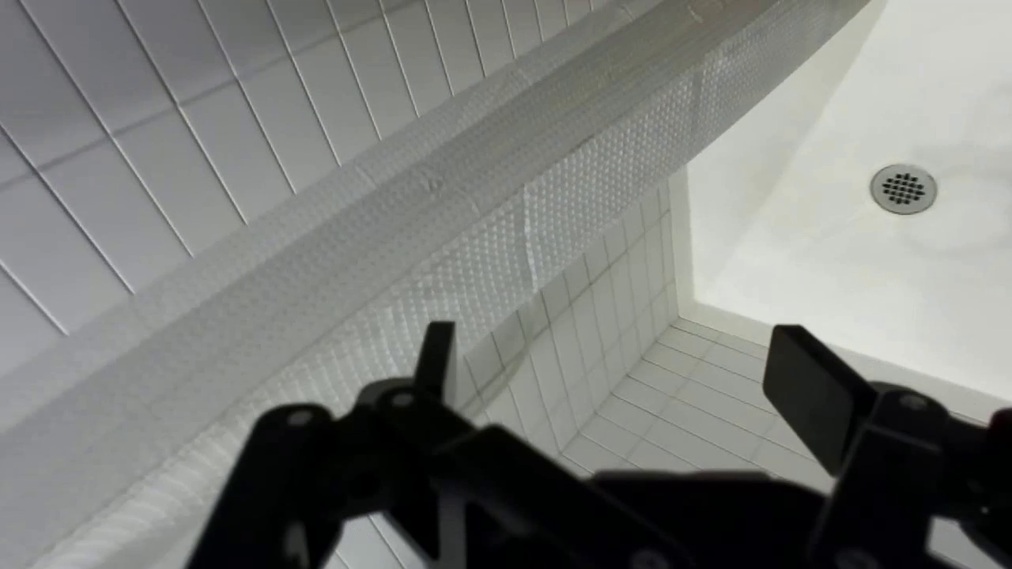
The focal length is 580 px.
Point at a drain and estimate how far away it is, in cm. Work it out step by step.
Position in the image: (905, 188)
Edges: (903, 164), (903, 214)
Size in pixels = 214 - 164 = 50 px
Real size ≈ 10.6 cm
Distance = focal length · real size / size in pixels = 580 · 10.6 / 50 = 123.0 cm
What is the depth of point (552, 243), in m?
0.51
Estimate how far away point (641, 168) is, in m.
0.57
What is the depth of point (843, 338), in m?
1.48
